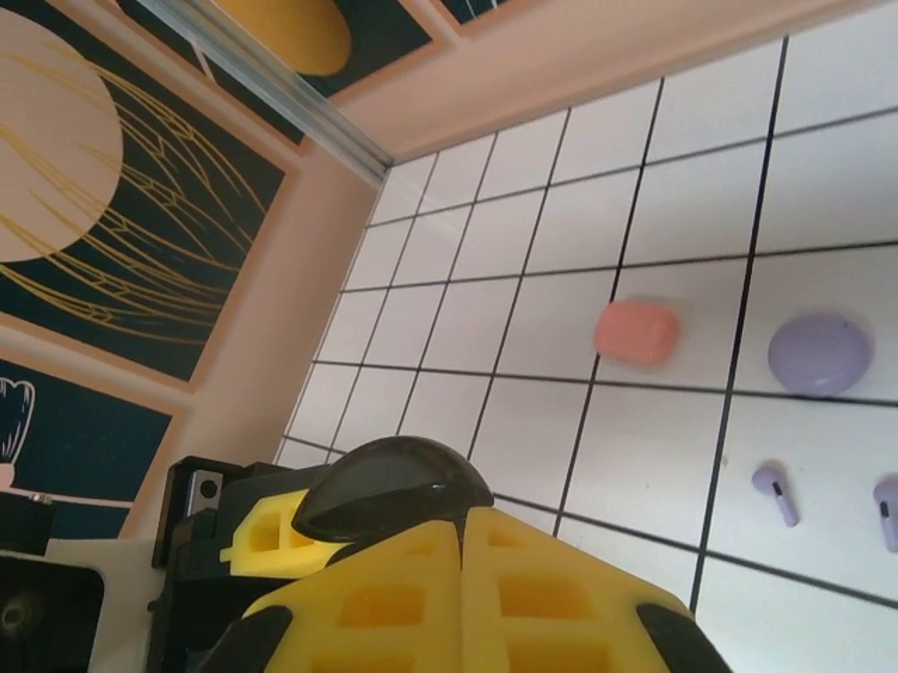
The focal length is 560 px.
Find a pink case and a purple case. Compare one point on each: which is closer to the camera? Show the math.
Pink case: pixel (636, 332), depth ≈ 39.3 cm
Purple case: pixel (818, 354), depth ≈ 31.0 cm
Depths: 31.0 < 39.3
Closer to the camera: purple case
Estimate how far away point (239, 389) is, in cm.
71.3
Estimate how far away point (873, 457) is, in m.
0.288
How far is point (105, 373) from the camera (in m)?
0.611
